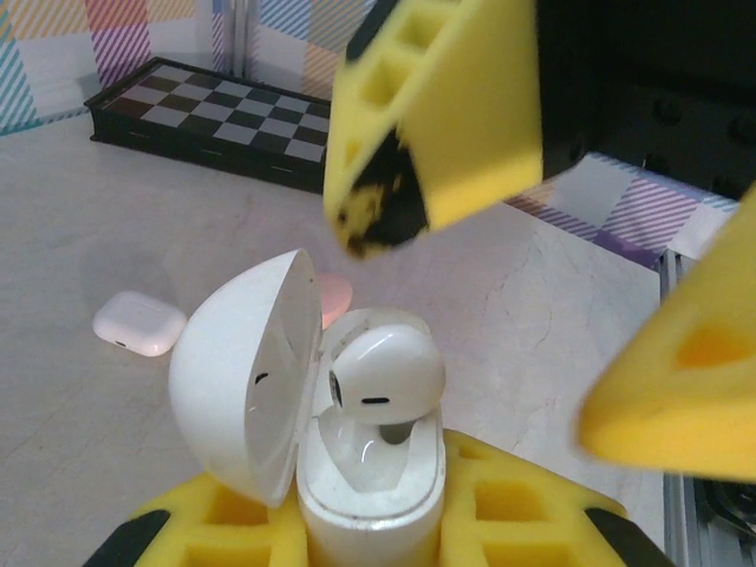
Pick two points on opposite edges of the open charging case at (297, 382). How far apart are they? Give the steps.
True size ≈ 4.1 cm
Opposite edges: (200, 306), (442, 497)
Size in the image = √((442 - 200)² + (497 - 306)²) = 308 px
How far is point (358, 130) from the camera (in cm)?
8.3
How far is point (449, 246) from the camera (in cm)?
52.5
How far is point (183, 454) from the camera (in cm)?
28.7
